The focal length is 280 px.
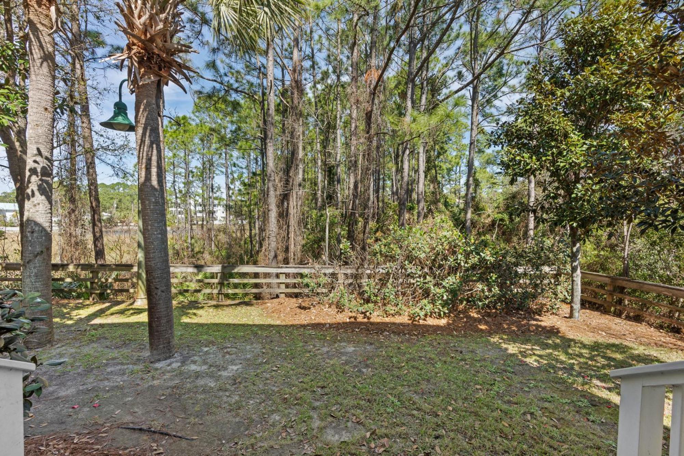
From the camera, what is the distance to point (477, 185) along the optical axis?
1845 centimetres

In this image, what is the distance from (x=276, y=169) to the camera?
909cm

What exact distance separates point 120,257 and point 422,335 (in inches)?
375

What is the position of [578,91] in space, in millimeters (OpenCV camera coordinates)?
(4094, -2362, 4898)

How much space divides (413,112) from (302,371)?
6658 millimetres

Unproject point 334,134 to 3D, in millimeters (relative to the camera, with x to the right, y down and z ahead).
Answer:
(-269, -3585, 10867)

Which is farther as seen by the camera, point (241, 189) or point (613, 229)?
point (241, 189)

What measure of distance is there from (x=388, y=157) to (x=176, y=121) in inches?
481

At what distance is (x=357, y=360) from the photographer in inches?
156

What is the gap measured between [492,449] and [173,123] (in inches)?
679

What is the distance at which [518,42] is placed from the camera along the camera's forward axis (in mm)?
8648

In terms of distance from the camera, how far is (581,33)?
498 centimetres

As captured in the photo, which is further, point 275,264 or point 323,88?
point 323,88

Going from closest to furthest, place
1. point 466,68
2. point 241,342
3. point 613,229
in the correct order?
1. point 241,342
2. point 613,229
3. point 466,68

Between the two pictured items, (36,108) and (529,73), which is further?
(529,73)

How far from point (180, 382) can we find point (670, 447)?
157 inches

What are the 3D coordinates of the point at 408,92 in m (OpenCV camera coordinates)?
(2.00, -4.11, 8.57)

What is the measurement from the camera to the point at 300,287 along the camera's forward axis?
7113mm

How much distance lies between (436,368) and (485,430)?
116 cm

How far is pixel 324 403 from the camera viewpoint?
2975 mm

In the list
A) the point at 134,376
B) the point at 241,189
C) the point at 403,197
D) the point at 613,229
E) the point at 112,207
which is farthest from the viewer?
the point at 112,207

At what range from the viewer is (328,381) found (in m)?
3.39

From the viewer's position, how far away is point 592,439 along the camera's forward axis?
2.48m
